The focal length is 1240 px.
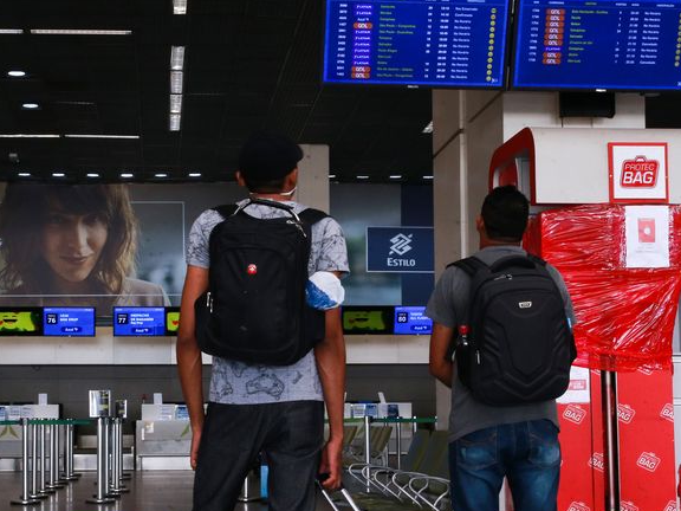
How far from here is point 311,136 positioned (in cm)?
1687

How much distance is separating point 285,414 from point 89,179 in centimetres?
1668

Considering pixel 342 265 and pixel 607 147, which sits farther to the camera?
pixel 607 147

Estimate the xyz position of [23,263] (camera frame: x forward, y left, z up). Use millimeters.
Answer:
(19537, 5056, -121)

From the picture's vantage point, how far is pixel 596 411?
19.5 feet

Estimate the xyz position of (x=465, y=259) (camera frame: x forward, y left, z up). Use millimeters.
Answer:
(4282, -425, -15)

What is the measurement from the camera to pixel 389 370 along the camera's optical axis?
806 inches

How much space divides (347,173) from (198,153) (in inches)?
115

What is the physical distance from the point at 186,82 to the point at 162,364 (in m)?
7.29

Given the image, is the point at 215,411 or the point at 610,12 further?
the point at 610,12

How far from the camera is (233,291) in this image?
341cm

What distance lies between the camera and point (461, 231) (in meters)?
7.14

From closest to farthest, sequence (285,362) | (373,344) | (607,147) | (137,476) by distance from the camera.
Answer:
(285,362) → (607,147) → (137,476) → (373,344)

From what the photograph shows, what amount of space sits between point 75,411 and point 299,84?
815 centimetres

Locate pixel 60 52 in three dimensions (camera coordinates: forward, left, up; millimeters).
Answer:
(12543, 2847, 2065)

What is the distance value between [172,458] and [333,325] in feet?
50.5

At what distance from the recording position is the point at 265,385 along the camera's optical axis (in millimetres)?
3427

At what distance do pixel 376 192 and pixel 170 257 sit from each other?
3.58 m

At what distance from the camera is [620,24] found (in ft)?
21.3

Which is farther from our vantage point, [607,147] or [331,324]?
[607,147]

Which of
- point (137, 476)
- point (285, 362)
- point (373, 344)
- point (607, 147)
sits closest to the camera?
point (285, 362)

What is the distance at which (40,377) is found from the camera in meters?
19.8

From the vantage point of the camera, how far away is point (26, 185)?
19.7 m
